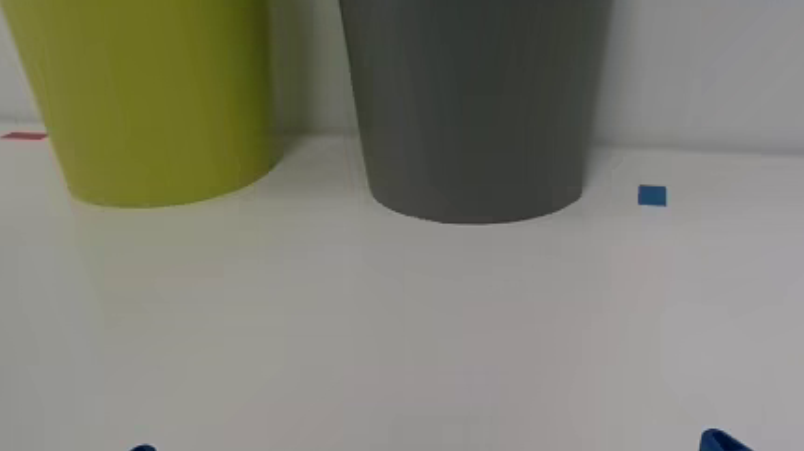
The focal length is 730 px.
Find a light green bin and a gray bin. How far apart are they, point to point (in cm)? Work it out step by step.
Light green bin: at (148, 13), depth ≈ 45.1 cm
Gray bin: at (478, 6), depth ≈ 40.0 cm
Offset across the image ≈ 20.1 cm
Depth offset = 45.1 - 40.0 = 5.1 cm
Straight-line distance = √(offset across the image² + depth offset²) = √(20.1² + 5.1²) = 20.7 cm
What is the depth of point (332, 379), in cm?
32.2
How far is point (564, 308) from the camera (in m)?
0.369
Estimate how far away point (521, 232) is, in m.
0.454
